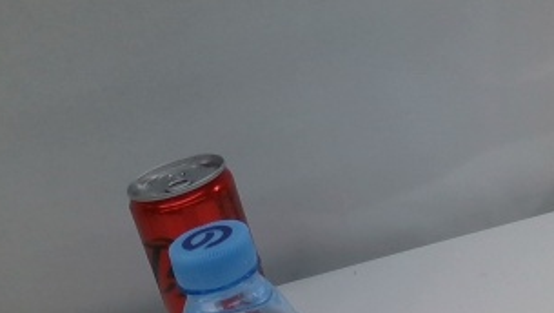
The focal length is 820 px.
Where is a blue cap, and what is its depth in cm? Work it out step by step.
Position in the image: (211, 252)
Edges: (173, 269), (252, 243)
Apparent size = sqrt((252 - 173)^2 + (269 - 243)^2) = 83 px
Physical size: about 3.0 cm
Distance = focal length * physical size / apparent size = 820 * 3.0 / 83 = 29.6 cm
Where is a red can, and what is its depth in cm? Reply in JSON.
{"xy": [182, 195], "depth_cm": 41.5}
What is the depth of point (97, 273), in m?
0.633
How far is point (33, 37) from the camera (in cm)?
56.9
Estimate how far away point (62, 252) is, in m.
0.624
